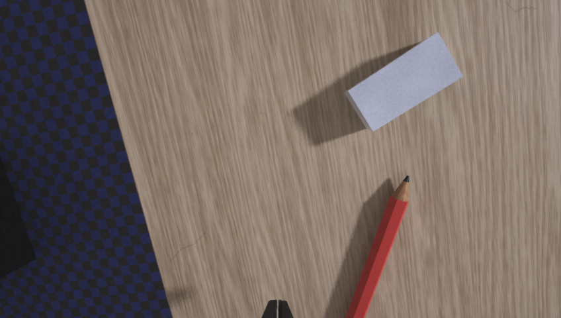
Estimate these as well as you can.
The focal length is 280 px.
What is the depth value of point <192, 100>?
(A) 6.2 inches
(B) 3.3 inches
(C) 11.6 inches

(A)

Find the depth of the block at <404, 83>.
(A) 2.5 inches
(B) 3.5 inches
(C) 1.7 inches
(D) 5.0 inches

(D)

closer one? point <167, 114> / point <7, 93>
(A) point <167, 114>
(B) point <7, 93>

(A)

